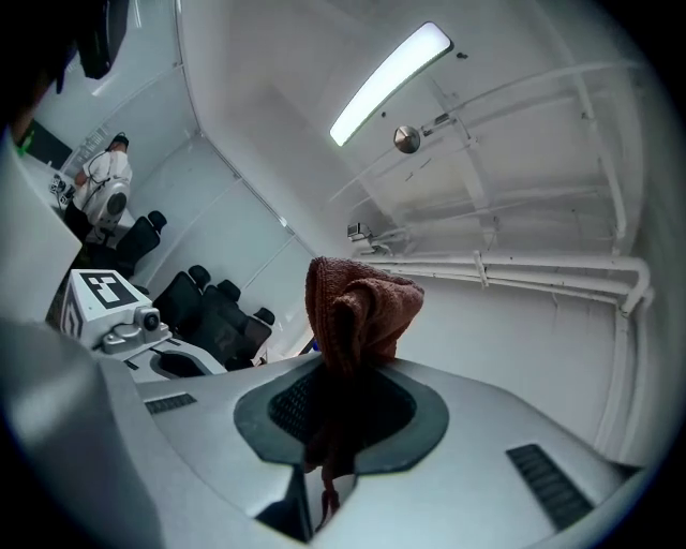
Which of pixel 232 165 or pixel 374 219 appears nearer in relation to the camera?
pixel 232 165

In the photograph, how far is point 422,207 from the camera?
6.990ft

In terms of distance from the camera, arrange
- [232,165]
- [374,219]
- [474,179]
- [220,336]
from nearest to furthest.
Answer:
[474,179] < [220,336] < [232,165] < [374,219]

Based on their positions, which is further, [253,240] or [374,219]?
[374,219]

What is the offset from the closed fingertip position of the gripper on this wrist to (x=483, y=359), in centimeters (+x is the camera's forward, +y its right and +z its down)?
(86.1, 113.3, 65.2)

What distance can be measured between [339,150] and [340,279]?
289.4cm

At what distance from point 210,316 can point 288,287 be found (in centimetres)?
124.3

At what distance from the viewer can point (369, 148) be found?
74.53 inches

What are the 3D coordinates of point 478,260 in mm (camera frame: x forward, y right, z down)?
(1095, 1094, -104)

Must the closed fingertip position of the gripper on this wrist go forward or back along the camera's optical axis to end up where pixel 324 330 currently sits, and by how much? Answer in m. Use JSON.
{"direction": "back", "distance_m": 0.020}

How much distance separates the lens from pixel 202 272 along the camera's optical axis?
1.391 metres

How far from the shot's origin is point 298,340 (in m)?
2.592

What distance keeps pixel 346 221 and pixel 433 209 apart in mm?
1451

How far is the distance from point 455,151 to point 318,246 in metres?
2.230

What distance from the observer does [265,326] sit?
227.3cm

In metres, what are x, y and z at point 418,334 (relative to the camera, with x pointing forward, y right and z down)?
(1.592, 0.797, 0.663)

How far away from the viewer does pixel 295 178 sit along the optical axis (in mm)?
2348

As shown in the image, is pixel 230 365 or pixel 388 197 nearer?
pixel 230 365

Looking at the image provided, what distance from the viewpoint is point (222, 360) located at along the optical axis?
143.1 centimetres

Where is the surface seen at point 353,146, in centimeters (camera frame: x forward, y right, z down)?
(200.7, 12.3, -185.3)

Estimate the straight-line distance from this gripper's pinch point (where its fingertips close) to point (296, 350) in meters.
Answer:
2.900

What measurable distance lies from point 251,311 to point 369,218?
2557mm

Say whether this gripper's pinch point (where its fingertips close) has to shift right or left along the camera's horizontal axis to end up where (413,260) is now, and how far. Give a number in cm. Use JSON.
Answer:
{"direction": "right", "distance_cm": 80.1}

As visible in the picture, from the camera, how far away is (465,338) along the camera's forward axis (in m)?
1.203

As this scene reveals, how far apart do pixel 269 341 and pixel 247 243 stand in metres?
1.577

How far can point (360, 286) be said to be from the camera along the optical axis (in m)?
0.091

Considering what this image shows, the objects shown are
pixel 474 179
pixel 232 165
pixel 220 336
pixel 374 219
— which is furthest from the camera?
pixel 374 219
